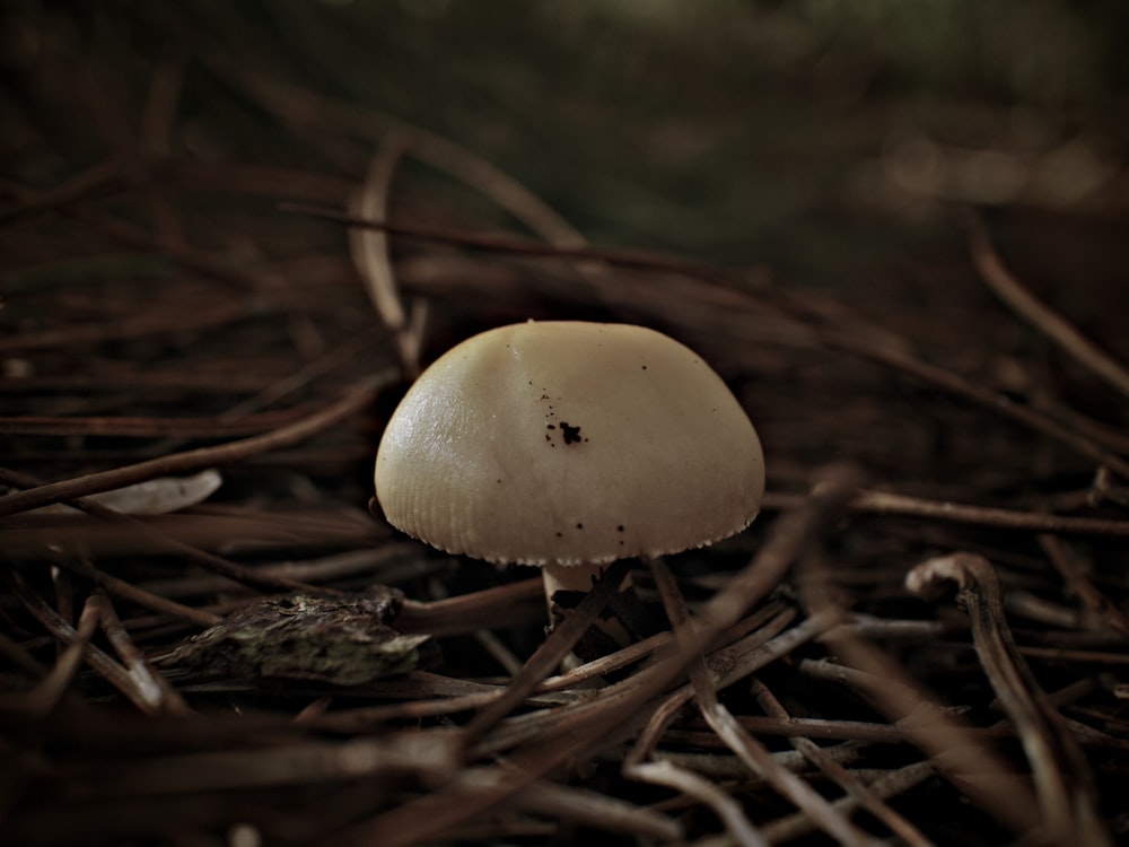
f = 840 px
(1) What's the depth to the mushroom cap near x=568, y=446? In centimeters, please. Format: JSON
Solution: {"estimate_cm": 7.6}
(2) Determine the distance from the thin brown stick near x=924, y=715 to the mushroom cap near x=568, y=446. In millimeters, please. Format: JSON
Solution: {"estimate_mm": 41}
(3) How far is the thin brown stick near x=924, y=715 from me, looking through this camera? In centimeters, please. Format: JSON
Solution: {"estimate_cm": 7.7}
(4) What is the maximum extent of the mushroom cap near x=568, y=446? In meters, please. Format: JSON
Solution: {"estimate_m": 0.035}
